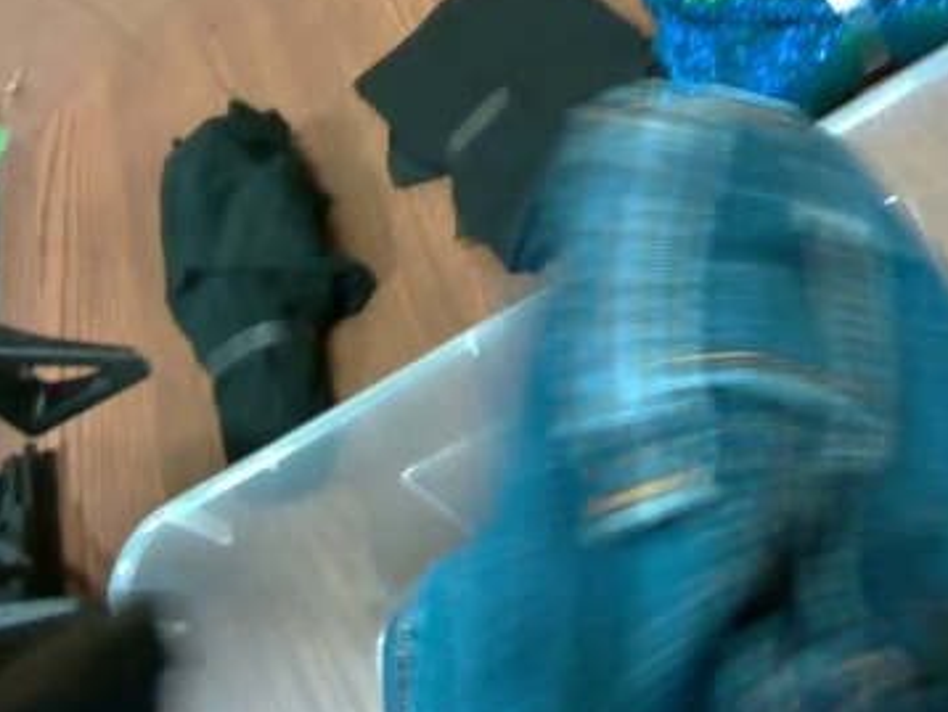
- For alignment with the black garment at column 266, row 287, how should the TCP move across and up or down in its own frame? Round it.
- 15 cm to the left, 10 cm down.
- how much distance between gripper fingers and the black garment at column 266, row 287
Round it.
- About 41 cm.
